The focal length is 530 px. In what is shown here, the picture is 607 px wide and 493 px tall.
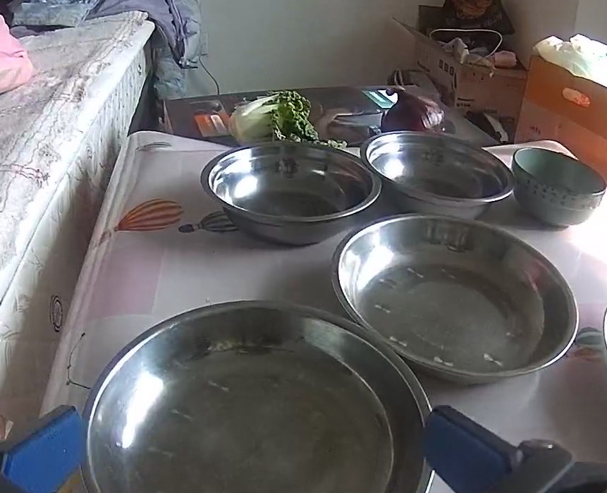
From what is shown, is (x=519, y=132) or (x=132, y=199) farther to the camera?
(x=519, y=132)

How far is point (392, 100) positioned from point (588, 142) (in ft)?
1.625

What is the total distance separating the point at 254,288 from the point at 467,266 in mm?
186

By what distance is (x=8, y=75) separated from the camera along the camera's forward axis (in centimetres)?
72.0

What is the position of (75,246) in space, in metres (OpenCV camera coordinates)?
(-0.304, -0.003, 0.658)

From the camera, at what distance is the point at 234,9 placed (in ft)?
5.756

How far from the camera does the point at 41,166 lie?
51.8cm

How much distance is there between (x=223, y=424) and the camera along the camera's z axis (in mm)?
301

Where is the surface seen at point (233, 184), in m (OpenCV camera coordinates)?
(-0.067, -0.061, 0.508)

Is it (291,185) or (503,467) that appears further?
(291,185)

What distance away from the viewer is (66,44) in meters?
1.026

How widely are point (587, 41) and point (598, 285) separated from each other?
2.762ft

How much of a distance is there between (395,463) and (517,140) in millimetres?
1186

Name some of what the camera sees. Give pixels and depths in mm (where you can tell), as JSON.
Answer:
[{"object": "purple onion", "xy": [411, 113], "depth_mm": 753}, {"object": "teal ceramic bowl", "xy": [558, 185]}]

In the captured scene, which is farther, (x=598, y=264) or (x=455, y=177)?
(x=455, y=177)

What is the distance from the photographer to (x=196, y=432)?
0.965 feet

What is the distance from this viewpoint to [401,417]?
29.1cm

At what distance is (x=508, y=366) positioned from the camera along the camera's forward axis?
0.348 metres
